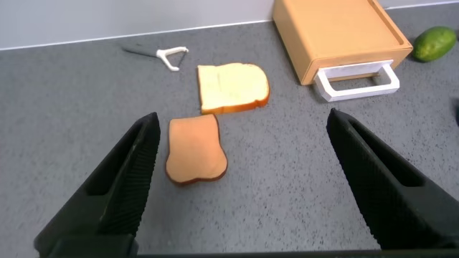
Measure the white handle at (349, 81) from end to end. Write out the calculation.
Actual size ≈ 15.0 cm
Edges: (316, 86), (396, 76)
Size in the image = √((396 − 316)² + (86 − 76)²) = 81 px
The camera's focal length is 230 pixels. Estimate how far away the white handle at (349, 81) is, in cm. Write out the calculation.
Distance from the camera = focal length × actual size ÷ size in the image = 230 × 15.0 ÷ 81 = 42.6 cm
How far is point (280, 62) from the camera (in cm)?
49.3
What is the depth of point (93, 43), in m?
0.51
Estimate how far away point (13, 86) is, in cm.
45.0
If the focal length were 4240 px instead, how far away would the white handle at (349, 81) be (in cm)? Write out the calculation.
Distance from the camera = focal length × actual size ÷ size in the image = 4240 × 15.0 ÷ 81 = 785.2 cm
